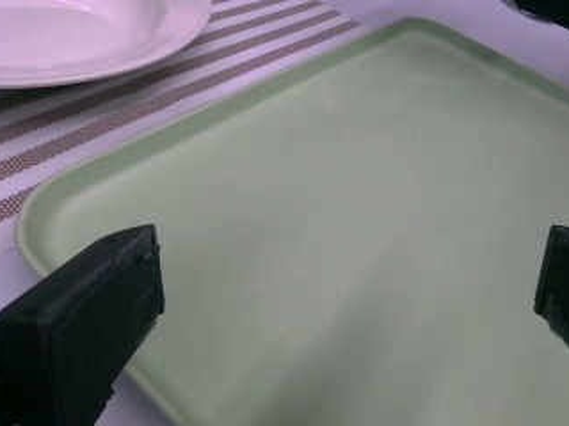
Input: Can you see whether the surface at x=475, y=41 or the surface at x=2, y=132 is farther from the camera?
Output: surface at x=475, y=41
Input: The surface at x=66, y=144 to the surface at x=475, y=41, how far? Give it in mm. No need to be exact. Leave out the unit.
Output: 346
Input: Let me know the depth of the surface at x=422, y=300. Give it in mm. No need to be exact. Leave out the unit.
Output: 174
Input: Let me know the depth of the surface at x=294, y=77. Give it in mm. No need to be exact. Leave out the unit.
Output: 263
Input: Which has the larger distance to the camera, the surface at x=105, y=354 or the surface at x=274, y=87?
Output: surface at x=274, y=87
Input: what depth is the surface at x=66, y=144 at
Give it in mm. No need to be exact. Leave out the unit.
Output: 205
